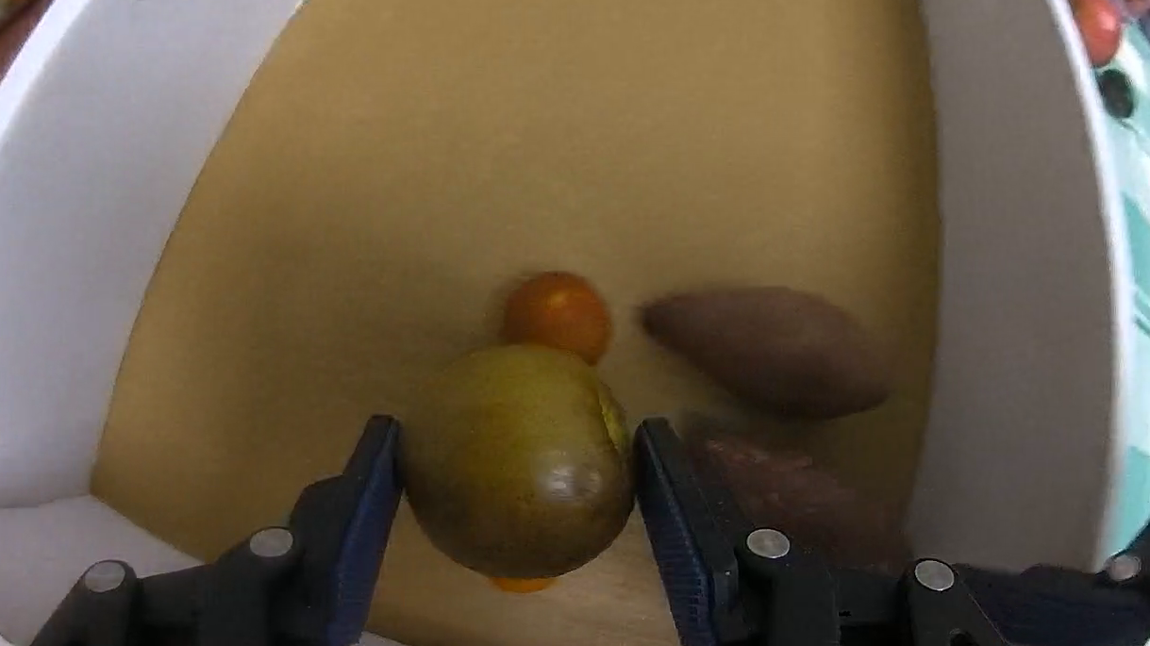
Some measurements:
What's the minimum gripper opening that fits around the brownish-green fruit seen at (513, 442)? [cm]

4.0 centimetres

